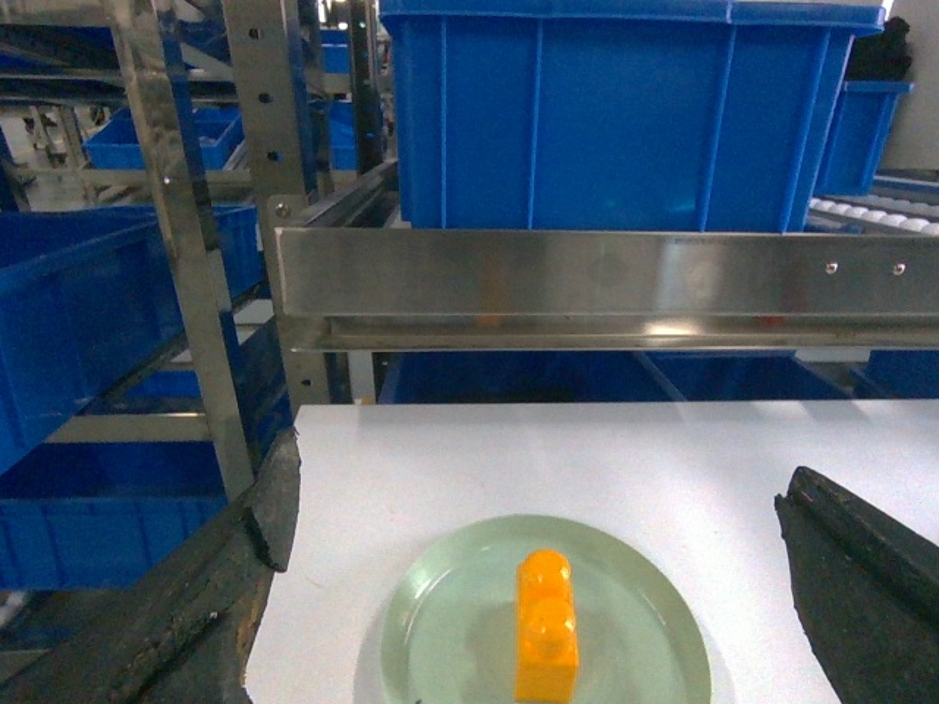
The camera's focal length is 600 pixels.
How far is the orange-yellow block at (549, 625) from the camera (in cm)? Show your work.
Physical size ≈ 3.0 cm
Edges: (516, 625), (575, 626)
Size in pixels = √((575 − 516)² + (626 − 625)²) = 59 px
Depth = focal length × physical size / size in pixels = 600 × 3.0 / 59 = 30.5 cm
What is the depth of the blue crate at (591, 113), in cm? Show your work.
Physical size ≈ 32.0 cm
Edges: (398, 112), (831, 116)
Size in pixels = √((831 − 398)² + (116 − 112)²) = 433 px
Depth = focal length × physical size / size in pixels = 600 × 32.0 / 433 = 44.3 cm
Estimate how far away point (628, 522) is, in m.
0.435
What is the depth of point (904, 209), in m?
0.889
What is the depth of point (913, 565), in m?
0.078
